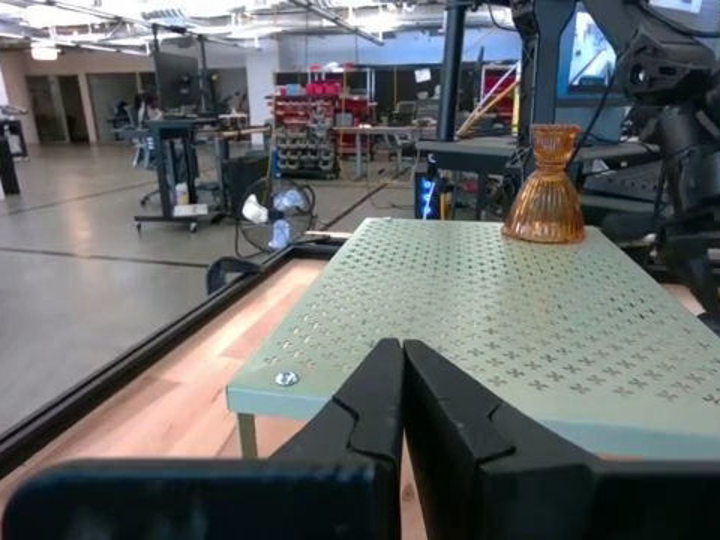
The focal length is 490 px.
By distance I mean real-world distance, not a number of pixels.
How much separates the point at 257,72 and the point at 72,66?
1.703 metres

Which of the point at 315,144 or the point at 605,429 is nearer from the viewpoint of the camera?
the point at 605,429

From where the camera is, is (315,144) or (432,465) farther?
(315,144)

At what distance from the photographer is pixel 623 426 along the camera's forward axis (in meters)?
0.163

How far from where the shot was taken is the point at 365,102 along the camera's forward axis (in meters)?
4.083

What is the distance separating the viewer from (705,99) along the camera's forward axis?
1.280ft

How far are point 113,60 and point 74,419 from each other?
15.661 ft

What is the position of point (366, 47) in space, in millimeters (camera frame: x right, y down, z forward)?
(54, -1855, 4052)

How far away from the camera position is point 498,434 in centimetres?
6.4

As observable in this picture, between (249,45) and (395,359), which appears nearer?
(395,359)

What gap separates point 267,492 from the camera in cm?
3.5

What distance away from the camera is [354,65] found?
4.075 meters

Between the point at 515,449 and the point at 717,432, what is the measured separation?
142 mm

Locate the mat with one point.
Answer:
(519, 330)

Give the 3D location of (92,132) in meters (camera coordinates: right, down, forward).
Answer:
(-2.470, -1.264, 4.448)

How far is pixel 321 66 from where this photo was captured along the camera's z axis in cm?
407.8

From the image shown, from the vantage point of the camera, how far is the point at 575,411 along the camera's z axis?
0.170 metres

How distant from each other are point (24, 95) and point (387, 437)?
5.535 metres
